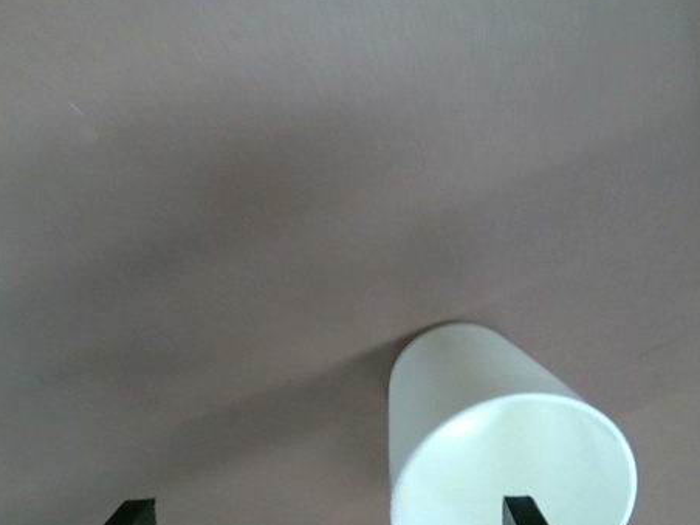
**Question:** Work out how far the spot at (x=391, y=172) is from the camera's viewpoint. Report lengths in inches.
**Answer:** Roughly 9.1 in from the viewpoint.

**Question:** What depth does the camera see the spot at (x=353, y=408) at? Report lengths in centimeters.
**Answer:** I'd say 25.8 cm.

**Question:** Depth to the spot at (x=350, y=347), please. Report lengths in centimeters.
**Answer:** I'd estimate 25.0 cm.

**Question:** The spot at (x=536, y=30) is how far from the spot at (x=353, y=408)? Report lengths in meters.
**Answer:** The distance is about 0.167 m.

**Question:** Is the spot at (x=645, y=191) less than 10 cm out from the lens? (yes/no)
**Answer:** no

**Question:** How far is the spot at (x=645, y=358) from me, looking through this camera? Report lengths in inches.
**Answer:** Roughly 10.3 in.

